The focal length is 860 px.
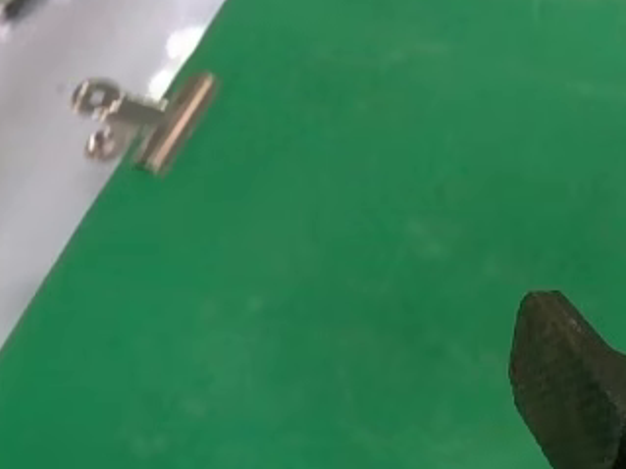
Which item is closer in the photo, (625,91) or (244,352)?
(244,352)

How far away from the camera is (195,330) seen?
340mm

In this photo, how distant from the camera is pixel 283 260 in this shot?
36.7cm

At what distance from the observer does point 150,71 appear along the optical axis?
0.62 metres

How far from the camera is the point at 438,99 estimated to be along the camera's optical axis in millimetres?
437

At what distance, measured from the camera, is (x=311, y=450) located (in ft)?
1.01

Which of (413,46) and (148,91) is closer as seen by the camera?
(413,46)

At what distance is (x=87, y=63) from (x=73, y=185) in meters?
0.14

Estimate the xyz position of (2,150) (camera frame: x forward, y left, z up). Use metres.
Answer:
(0.544, 0.205, 0.056)

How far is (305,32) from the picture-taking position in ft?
1.56

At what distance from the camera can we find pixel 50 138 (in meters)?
0.55

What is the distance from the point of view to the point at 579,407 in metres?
0.14

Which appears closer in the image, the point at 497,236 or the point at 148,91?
the point at 497,236

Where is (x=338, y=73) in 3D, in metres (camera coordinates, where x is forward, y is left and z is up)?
(0.451, -0.011, 0.083)

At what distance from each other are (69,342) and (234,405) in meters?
0.07

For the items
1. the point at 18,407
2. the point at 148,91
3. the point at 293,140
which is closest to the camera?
the point at 18,407

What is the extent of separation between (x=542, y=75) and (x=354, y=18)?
0.343ft

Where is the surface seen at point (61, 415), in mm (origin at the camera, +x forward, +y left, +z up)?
(313, 96, -69)

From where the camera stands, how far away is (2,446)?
303 mm

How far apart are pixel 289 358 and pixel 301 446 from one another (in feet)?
0.12

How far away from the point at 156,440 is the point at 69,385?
0.141ft

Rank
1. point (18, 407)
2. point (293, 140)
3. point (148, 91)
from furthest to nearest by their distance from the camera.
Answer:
point (148, 91) > point (293, 140) > point (18, 407)

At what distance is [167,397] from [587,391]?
211mm
